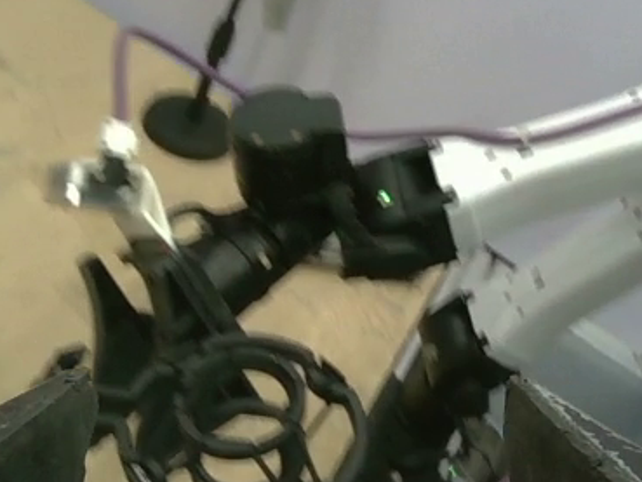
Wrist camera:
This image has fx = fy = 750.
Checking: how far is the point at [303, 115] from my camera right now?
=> 43.4 centimetres.
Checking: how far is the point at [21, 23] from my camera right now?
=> 90.0 centimetres.
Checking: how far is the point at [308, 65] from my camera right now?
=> 92.6 centimetres.
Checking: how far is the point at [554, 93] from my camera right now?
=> 81.7 centimetres.
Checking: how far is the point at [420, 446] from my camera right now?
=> 68.4 centimetres.
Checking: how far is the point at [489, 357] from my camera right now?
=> 60.2 centimetres.
